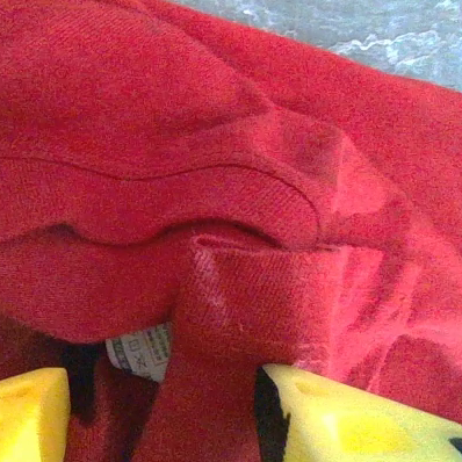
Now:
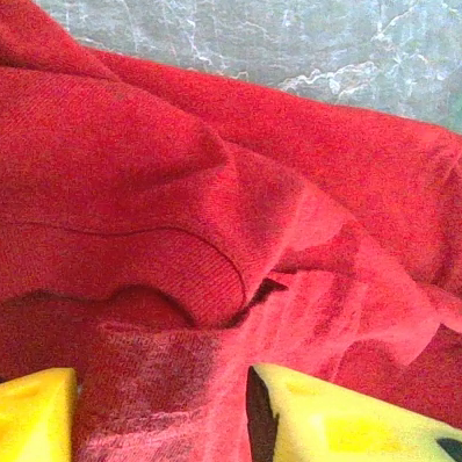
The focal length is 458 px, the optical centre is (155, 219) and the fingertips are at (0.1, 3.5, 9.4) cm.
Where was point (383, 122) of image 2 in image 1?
[445, 97]
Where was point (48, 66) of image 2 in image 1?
out of view
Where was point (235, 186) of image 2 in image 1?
[276, 137]
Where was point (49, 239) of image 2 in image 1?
[73, 179]
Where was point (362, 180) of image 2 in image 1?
[419, 160]
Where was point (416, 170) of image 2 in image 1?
out of view
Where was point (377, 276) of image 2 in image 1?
[431, 261]
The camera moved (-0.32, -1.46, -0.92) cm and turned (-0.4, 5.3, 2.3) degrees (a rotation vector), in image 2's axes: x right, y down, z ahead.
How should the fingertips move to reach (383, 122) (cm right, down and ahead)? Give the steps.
In image 1: (445, 97)
Lens distortion: small
Corrected for the turn = (445, 97) rotated by (0.4, -5.3, -2.3) degrees = (384, 90)
Disparity in y = 90 - 122 = -32 px
Pixels from centre = 90 - 219 = -129 px
Depth = (focal length * move down - pixels from centre * move ahead) / disparity = (458 * (-1.46) - (-129) * (-0.92)) / (-32) = (-668.68 - 118.68) / (-32) = -787.36 / (-32) = 24.6 cm
Right of the camera: about 12.4 cm
Down from the camera: about -5.3 cm
From the fingertips = (right, down, depth) - fingertips = (12.4, -5.3, 24.6) - (0.1, 3.5, 9.4) = (12.3, -8.8, 15.2) cm
Would closing now pinch that exact spot? no
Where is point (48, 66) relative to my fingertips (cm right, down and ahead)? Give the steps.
In image 1: out of view, so can't triangulate
Depth: about 11.6 cm
Right of the camera = (x - centre x) * depth / focal length = (48 - 155) * 11.6 / 458 = -2.7 cm
Down from the camera = (y - centre y) * depth / focal length = (66 - 219) * 11.6 / 458 = -3.9 cm
From the fingertips = (right, down, depth) - fingertips = (-2.7, -3.9, 11.6) - (0.1, 3.5, 9.4) = (-2.8, -7.4, 2.2) cm
Would closing now pinch that exact spot? no
